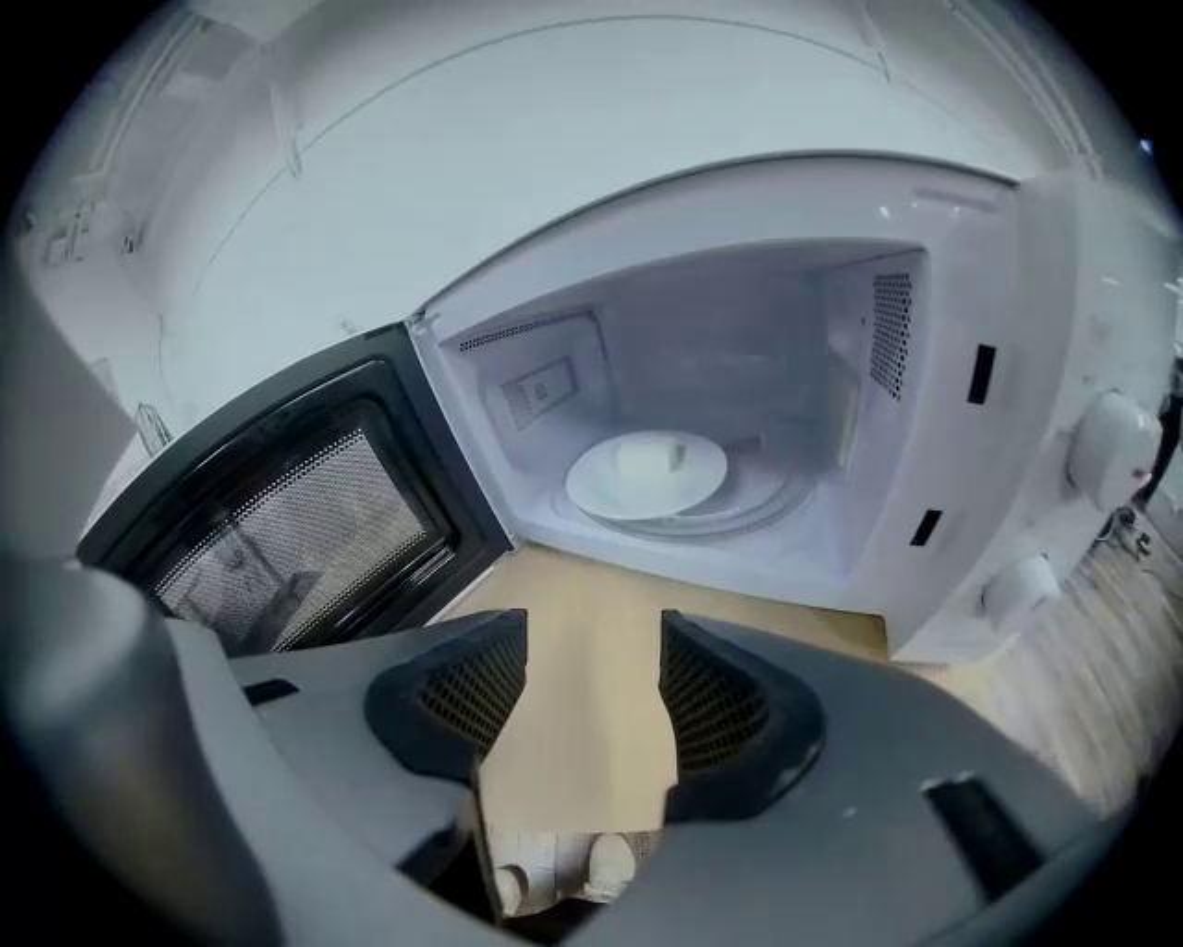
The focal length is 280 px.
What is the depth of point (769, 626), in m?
0.17
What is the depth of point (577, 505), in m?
0.25
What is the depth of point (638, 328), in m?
0.36
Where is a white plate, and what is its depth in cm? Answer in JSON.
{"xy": [649, 470], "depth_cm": 25.6}
